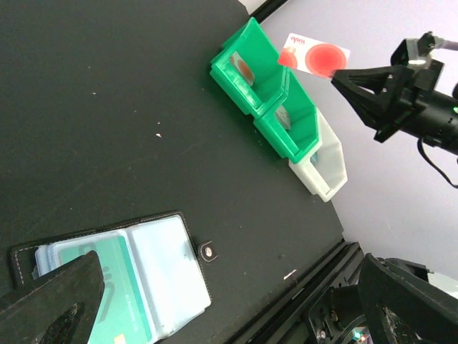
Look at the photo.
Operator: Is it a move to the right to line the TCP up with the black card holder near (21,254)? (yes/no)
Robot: no
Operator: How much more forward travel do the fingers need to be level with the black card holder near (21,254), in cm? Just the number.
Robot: 6.8
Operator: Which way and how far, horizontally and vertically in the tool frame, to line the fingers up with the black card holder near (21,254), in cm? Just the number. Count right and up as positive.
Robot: [-13.8, -5.5]
